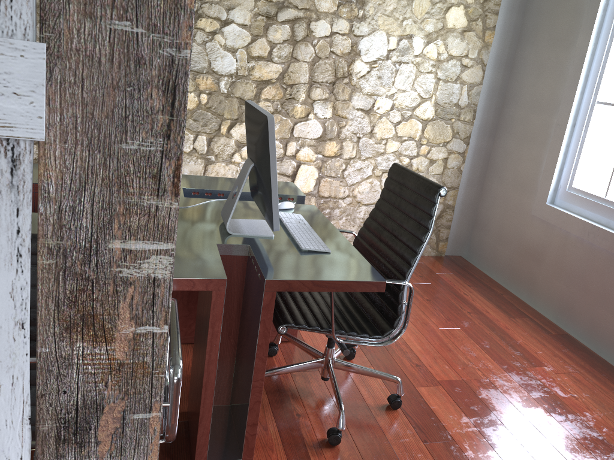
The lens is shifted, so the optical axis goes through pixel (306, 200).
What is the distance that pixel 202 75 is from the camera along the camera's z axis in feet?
11.4

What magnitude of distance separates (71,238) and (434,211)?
154cm

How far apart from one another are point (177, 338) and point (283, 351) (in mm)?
1338

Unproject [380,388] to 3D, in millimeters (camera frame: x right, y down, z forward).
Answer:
(340, 873, 2461)

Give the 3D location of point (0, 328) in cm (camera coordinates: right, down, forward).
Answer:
(-42, 18, 73)

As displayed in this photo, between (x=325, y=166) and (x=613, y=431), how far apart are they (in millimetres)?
2330

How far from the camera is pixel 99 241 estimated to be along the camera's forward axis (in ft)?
2.37

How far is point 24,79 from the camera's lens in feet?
2.10

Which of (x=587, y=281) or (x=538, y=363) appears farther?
(x=587, y=281)

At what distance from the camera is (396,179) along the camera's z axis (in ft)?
7.61

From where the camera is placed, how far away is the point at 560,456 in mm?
2181

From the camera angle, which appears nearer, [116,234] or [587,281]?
[116,234]

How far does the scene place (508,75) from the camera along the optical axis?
13.4 ft

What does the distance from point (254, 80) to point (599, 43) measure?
88.2 inches

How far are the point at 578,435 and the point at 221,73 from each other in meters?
2.82

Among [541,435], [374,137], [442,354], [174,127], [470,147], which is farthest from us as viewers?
[470,147]

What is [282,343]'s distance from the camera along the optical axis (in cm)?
272

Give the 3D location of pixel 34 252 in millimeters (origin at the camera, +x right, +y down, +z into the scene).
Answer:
(-520, 99, 1012)

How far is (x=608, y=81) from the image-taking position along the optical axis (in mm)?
3520

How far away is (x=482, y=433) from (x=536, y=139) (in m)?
2.27

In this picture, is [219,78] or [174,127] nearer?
[174,127]

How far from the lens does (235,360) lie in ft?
6.76

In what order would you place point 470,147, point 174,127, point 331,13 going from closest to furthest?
1. point 174,127
2. point 331,13
3. point 470,147
